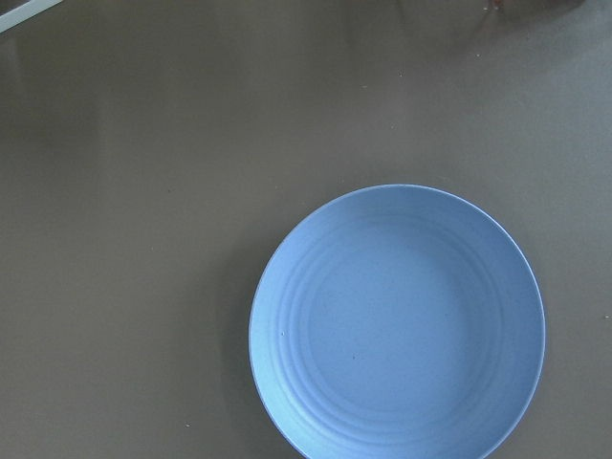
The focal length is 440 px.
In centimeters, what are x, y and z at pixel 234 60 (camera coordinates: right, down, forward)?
(-5.8, -13.8, 35.8)

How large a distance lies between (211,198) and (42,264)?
5.44 inches

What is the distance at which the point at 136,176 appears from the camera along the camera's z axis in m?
0.349

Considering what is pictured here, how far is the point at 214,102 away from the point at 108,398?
24.4 centimetres

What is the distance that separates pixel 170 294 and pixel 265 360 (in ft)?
0.296

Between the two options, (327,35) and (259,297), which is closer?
(259,297)

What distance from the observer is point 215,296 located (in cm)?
35.0

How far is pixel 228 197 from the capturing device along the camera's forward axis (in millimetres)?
354

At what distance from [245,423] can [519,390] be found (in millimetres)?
215

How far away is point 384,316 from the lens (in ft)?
1.169

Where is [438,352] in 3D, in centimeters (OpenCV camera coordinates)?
(10.6, 9.7, 35.7)

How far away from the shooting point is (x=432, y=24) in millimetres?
371

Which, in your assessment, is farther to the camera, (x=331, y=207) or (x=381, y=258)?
(x=381, y=258)

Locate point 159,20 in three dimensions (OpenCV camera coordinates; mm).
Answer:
(-118, -169, 355)

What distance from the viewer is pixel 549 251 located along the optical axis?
14.57 inches

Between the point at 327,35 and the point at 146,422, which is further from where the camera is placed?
the point at 327,35

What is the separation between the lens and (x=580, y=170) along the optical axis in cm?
37.4

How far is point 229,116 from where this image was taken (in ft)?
1.169

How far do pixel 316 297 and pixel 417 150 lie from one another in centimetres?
14.6

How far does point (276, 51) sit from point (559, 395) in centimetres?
36.5

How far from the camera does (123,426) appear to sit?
13.39 inches
